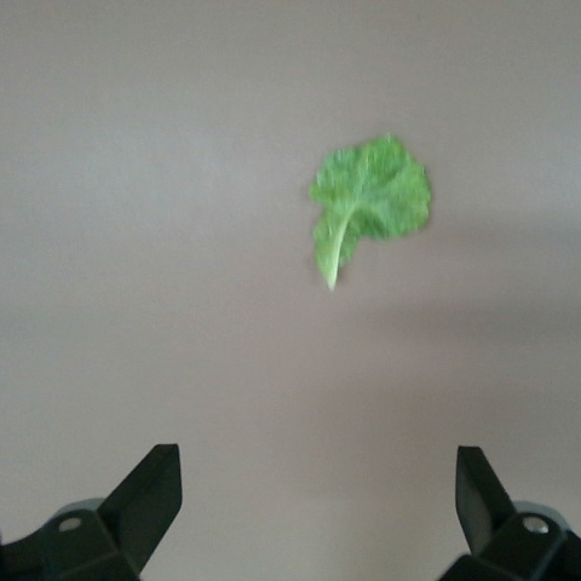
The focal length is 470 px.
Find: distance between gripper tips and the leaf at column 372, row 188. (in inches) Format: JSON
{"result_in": 15.5}

